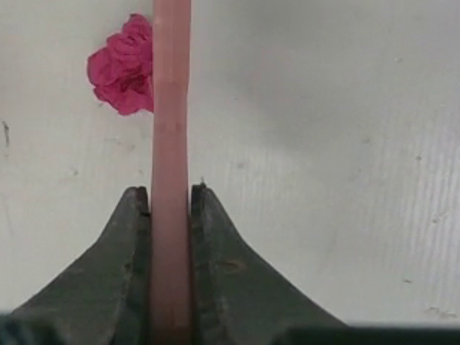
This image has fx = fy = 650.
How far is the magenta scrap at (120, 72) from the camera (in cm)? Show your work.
Physical size: about 5.1 cm
Edge pixels: (120, 29), (120, 114)
Size in the image = 114 - 29 = 85 px
Depth = focal length * physical size / size in the image = 650 * 5.1 / 85 = 39.0 cm
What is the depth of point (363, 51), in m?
0.372
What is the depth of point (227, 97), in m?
0.393
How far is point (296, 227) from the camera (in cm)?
38.2
